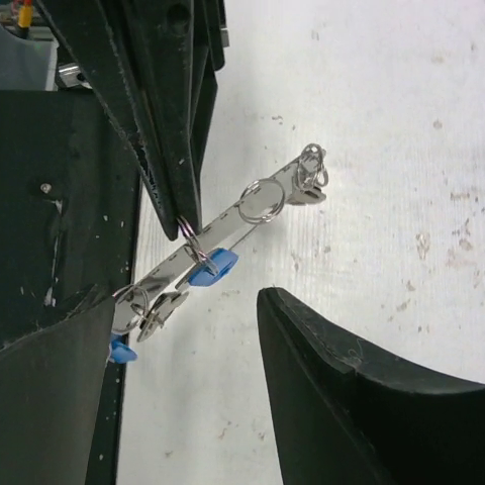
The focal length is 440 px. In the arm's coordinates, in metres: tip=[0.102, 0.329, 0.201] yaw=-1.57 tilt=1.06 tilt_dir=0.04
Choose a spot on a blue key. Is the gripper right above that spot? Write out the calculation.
Blue key: pixel (222, 257)
Going straight down, the gripper lands at: (205, 312)
Offset right in the picture ≈ 0.014 m
Offset up in the picture ≈ 0.019 m
Picture right, in the arm's axes = (cos(yaw), sin(yaw)) = (cos(-1.57), sin(-1.57)) = (0.001, -1.000)
Picture up, in the arm's axes = (-sin(yaw), cos(yaw)) = (1.000, 0.001)
Move = offset right × picture right + offset up × picture up = 0.014 × (0.001, -1.000) + 0.019 × (1.000, 0.001) = (0.019, -0.014) m
New position = tip + move = (0.102, 0.329) + (0.019, -0.014) = (0.121, 0.315) m
Distance to move = √(0.019² + (-0.014)²) = 0.024 m
Lined up (within 0.02 m)? 0.024 ≥ 0.02, so no
